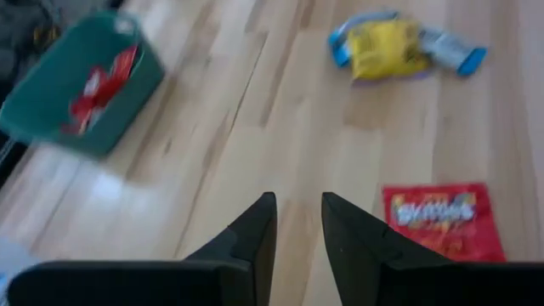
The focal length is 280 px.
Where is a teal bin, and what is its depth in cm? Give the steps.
Location: (35, 113)
Edge pixels: (45, 53), (127, 127)
Apparent size = √((127 - 45)² + (127 - 53)²) = 110 px
True size ≈ 16.3 cm
Depth = focal length · true size / apparent size = 280 · 16.3 / 110 = 41.5 cm
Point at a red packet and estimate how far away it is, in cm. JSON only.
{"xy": [440, 215], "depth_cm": 22.9}
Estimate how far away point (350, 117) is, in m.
0.299
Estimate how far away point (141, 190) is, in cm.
34.2
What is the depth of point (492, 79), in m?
0.270
